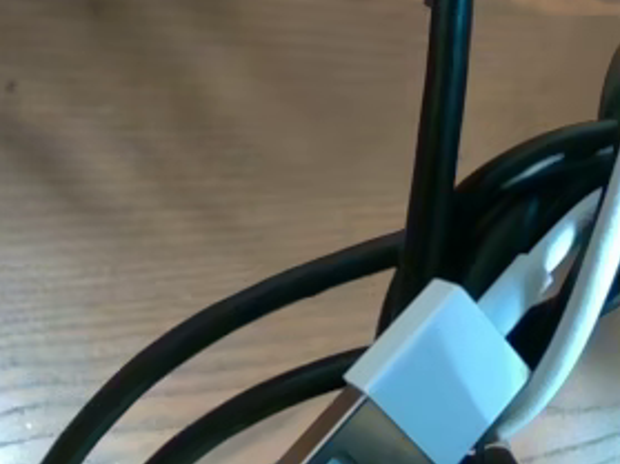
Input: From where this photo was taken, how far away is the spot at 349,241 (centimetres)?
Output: 32.3
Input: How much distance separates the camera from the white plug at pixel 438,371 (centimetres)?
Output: 7.7
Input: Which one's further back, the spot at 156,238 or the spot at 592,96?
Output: spot at 592,96
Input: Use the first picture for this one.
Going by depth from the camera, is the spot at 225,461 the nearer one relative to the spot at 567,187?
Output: Nope
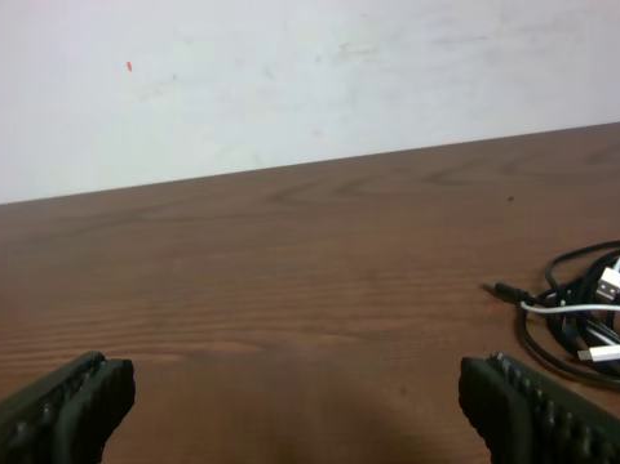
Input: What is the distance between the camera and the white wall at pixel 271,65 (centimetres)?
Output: 53.9
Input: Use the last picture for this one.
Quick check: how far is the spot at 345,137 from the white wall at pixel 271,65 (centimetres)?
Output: 13.9
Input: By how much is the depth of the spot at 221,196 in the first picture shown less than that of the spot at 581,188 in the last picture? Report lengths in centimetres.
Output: 17.0
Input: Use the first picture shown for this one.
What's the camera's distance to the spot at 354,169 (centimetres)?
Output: 32.1
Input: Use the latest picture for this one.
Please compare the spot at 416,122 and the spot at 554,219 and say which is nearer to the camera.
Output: spot at 554,219
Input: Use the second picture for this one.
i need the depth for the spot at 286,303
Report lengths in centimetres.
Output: 36.2
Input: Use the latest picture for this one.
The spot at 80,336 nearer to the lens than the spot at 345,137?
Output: Yep
